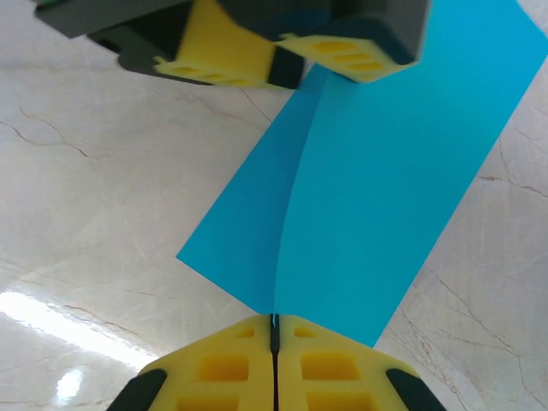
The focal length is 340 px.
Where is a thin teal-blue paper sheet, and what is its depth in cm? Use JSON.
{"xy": [396, 147], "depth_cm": 16.4}
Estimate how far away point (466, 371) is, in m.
0.16
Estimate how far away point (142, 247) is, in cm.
14.9
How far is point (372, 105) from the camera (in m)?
0.16
